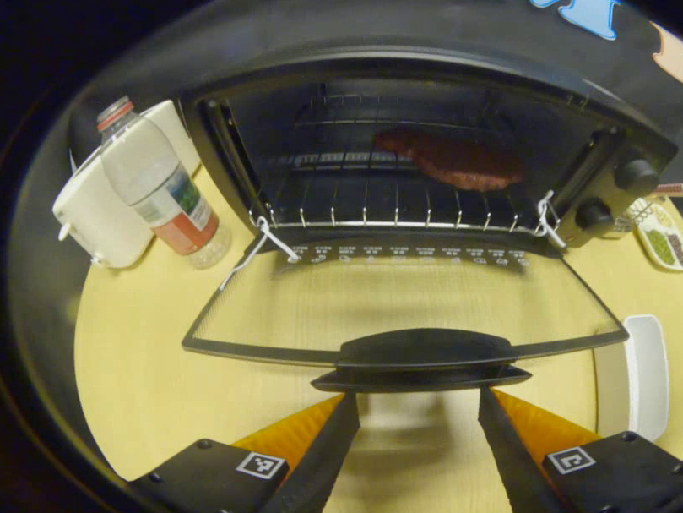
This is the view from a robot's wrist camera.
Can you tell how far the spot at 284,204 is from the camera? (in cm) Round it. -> Close to 23 centimeters.
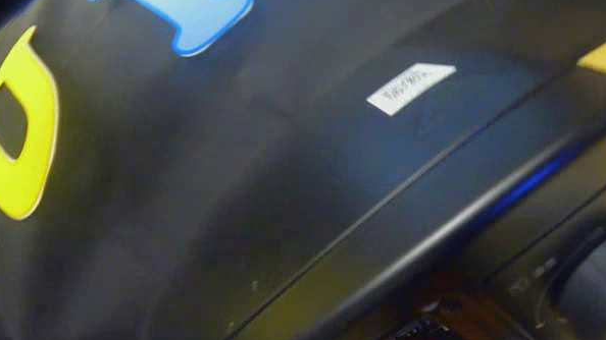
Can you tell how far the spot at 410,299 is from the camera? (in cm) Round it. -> Close to 6 centimeters.
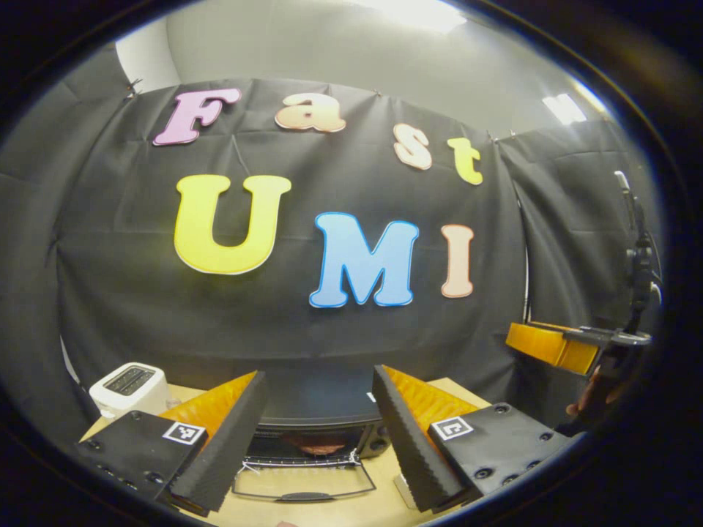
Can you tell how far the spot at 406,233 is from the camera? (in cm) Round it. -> Close to 79 centimeters.
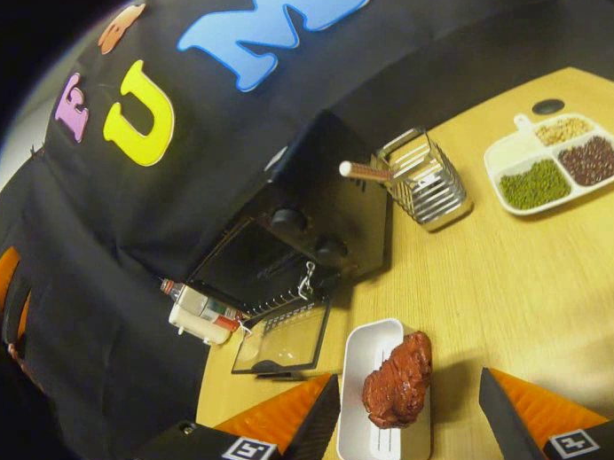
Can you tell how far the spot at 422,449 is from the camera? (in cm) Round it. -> Close to 14 centimeters.
